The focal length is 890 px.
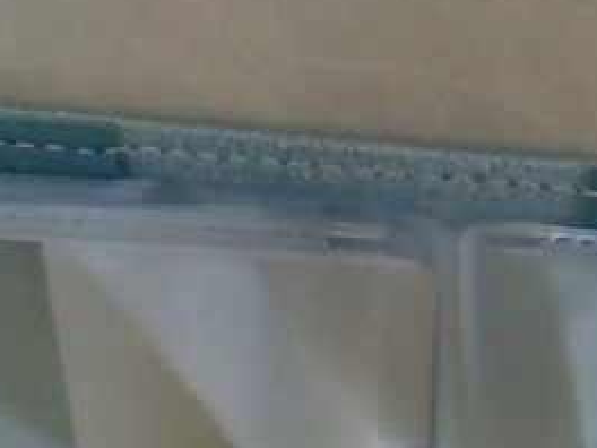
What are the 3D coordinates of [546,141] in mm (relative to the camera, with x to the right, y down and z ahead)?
(22, -7, 78)

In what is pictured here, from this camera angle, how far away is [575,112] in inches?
2.98

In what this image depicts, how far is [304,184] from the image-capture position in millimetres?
84

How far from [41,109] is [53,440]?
0.04 meters

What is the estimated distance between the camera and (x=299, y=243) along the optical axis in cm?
8.3

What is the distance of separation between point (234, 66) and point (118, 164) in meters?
0.02

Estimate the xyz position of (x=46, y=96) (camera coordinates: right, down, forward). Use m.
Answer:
(-0.024, -0.013, 0.090)

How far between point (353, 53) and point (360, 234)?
0.02 m

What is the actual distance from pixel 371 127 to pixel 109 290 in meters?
0.03

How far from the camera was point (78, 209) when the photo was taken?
0.09m

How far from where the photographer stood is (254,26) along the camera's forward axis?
8.1cm

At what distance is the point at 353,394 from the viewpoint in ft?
0.29

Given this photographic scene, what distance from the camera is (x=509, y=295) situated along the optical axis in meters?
0.08

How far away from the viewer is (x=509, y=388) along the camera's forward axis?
3.35 inches

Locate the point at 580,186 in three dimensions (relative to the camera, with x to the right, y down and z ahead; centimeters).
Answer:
(2.5, -0.3, 7.7)

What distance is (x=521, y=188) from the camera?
7.9 centimetres

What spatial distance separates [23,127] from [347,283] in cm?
3.6

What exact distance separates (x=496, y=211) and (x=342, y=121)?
16 mm
